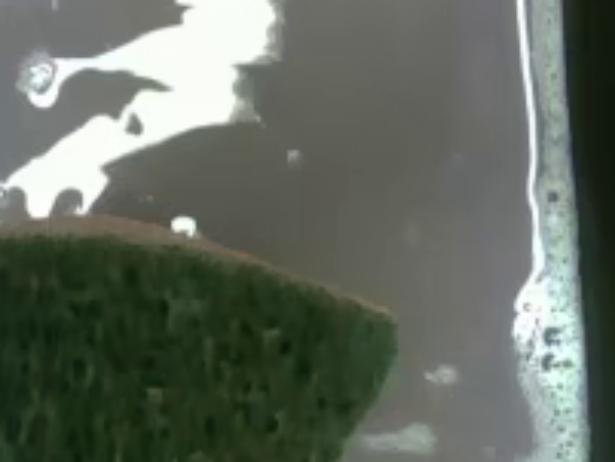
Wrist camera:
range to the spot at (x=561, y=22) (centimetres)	19.1
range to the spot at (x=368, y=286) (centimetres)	18.4
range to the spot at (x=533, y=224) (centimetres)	19.0
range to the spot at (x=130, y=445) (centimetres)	7.7
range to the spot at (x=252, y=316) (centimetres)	8.4
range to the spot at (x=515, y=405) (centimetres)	18.9
